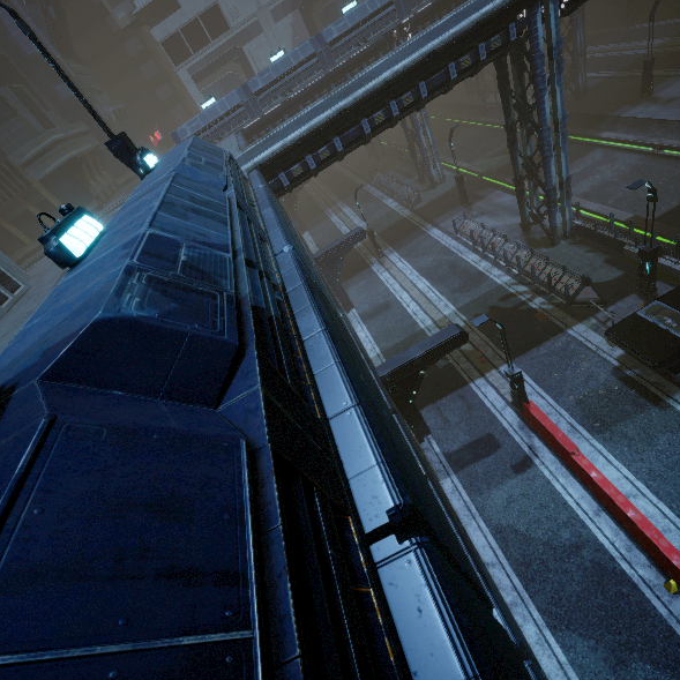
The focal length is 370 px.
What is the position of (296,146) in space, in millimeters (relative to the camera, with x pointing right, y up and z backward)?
(-1800, 7821, -15131)

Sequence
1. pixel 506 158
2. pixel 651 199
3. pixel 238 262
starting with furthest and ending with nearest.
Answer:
pixel 506 158 > pixel 651 199 > pixel 238 262

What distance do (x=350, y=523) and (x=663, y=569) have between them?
13.1 metres

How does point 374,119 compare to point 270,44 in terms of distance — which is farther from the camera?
point 270,44

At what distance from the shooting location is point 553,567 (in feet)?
38.2

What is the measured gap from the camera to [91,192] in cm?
3517

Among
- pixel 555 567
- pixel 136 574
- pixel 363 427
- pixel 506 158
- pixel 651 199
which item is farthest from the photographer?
pixel 506 158

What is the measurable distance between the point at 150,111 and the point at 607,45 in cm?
5961

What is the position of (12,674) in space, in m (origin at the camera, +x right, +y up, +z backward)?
(-0.89, -0.91, -0.96)

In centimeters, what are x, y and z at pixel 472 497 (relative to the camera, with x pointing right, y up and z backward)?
(508, -605, -1415)

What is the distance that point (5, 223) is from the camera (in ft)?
107

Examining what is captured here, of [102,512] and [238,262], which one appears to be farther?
[238,262]

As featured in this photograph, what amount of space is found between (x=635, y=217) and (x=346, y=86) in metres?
17.1

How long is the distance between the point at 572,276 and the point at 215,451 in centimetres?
2093

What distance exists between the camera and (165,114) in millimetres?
57370

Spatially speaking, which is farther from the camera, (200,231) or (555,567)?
(555,567)

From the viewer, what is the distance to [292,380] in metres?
3.42

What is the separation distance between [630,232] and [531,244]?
4780mm

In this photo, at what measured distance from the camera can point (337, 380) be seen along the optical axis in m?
4.18

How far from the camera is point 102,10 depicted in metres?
50.6

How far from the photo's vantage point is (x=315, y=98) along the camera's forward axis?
27.5 meters

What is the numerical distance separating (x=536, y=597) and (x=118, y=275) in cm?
1424

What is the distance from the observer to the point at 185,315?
9.23 ft
